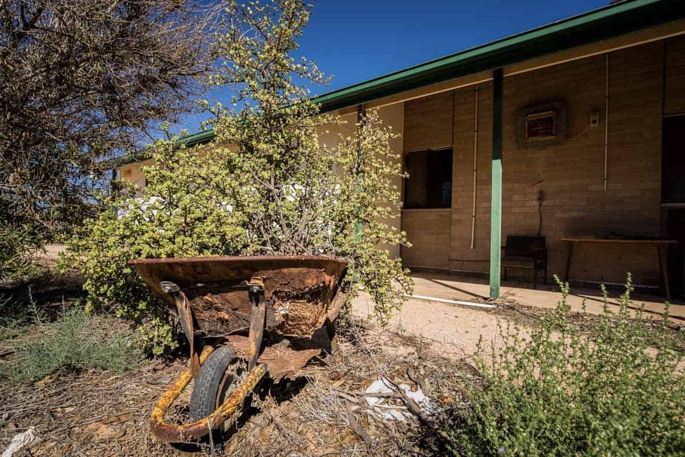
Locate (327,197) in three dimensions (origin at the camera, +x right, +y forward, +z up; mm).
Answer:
(-117, 2773, 251)

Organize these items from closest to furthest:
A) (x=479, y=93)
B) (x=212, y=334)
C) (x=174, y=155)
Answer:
(x=212, y=334)
(x=174, y=155)
(x=479, y=93)

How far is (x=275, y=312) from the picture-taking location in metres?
1.71

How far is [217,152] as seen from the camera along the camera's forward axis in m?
2.69

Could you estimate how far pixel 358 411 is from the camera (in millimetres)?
1940

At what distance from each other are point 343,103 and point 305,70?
2.91 metres

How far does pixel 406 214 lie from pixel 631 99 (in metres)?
4.29

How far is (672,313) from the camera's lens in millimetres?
3959

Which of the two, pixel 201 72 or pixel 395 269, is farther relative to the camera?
pixel 201 72

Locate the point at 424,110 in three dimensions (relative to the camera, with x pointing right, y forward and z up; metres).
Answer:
(1.82, 7.64, 2.62)

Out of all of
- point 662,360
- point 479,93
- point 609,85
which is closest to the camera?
point 662,360

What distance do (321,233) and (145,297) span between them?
1343mm

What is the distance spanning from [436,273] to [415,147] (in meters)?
2.84

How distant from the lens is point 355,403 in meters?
2.02

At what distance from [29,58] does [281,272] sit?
385 centimetres

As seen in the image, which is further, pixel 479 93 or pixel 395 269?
pixel 479 93

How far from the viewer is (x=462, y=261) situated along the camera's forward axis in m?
7.04

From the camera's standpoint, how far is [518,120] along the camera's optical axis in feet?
21.1

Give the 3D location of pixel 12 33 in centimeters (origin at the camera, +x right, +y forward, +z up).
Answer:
(-330, 344, 194)

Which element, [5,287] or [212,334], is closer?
[212,334]

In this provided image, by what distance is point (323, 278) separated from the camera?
172cm

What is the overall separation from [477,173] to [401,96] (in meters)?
2.66

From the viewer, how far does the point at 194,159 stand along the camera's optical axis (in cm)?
250
